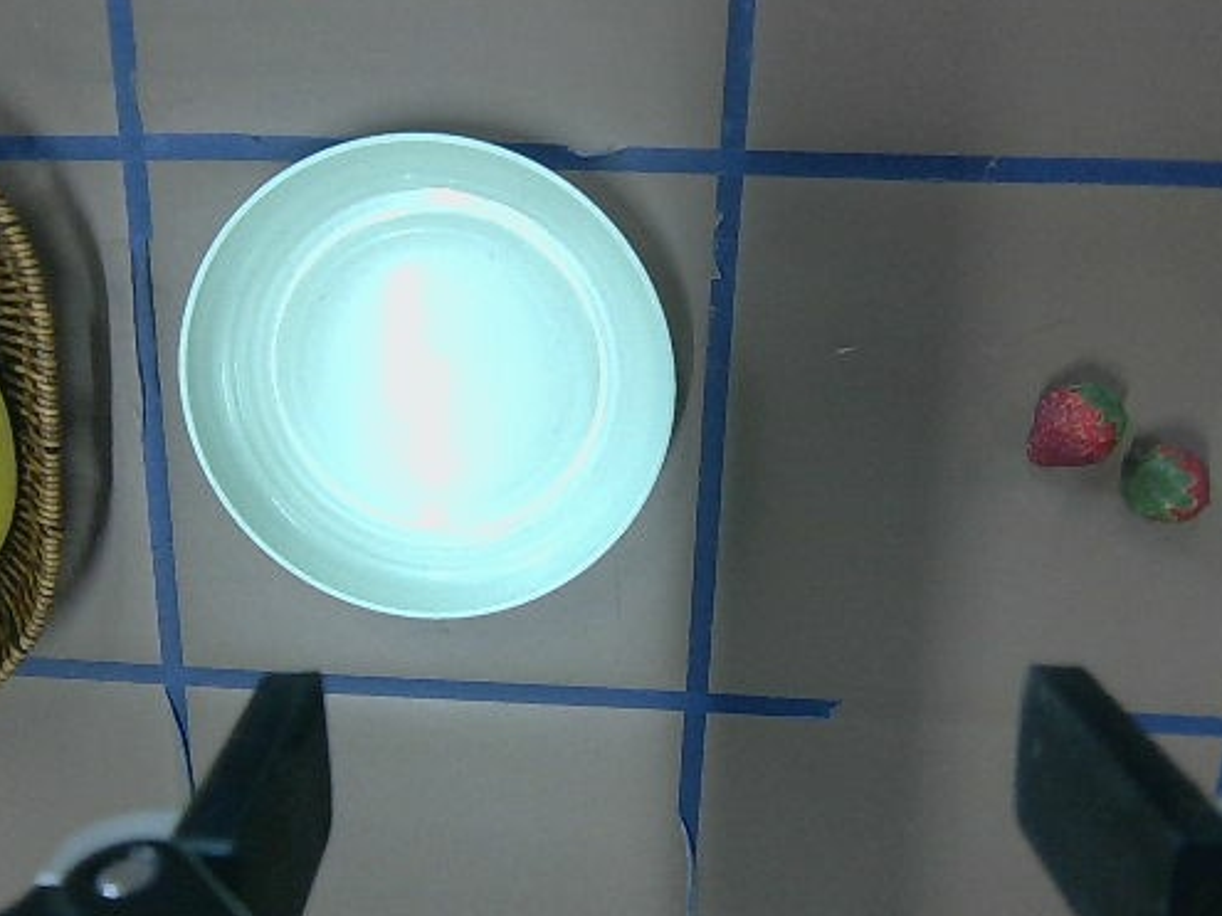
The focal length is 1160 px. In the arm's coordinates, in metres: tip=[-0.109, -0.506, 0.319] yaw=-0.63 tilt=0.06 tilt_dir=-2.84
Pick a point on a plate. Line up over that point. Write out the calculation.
Plate: pixel (428, 378)
Going straight down, the gripper lands at: (664, 321)
Offset right in the picture ≈ -0.096 m
Offset up in the picture ≈ -0.026 m
Picture right, in the arm's axes = (cos(yaw), sin(yaw)) = (cos(-0.63), sin(-0.63)) = (0.808, -0.589)
Picture up, in the arm's axes = (-sin(yaw), cos(yaw)) = (0.589, 0.808)
Move = offset right × picture right + offset up × picture up = -0.096 × (0.808, -0.589) + (-0.026) × (0.589, 0.808) = (-0.093, 0.036) m
Goal = tip + move = (-0.109, -0.506) + (-0.093, 0.036) = (-0.202, -0.470) m
Length of the move = √((-0.093)² + 0.036²) = 0.100 m
Already lined up (within 0.02 m)? 0.100 ≥ 0.02, so no
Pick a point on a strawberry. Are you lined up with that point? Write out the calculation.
Strawberry: pixel (1080, 420)
Going straight down, the gripper lands at: (664, 321)
Offset right in the picture ≈ 0.159 m
Offset up in the picture ≈ -0.039 m
Picture right, in the arm's axes = (cos(yaw), sin(yaw)) = (cos(-0.63), sin(-0.63)) = (0.808, -0.589)
Picture up, in the arm's axes = (-sin(yaw), cos(yaw)) = (0.589, 0.808)
Move = offset right × picture right + offset up × picture up = 0.159 × (0.808, -0.589) + (-0.039) × (0.589, 0.808) = (0.106, -0.125) m
Goal = tip + move = (-0.109, -0.506) + (0.106, -0.125) = (-0.003, -0.631) m
Length of the move = √(0.106² + (-0.125)²) = 0.164 m
Lined up (within 0.02 m)? 0.164 ≥ 0.02, so no
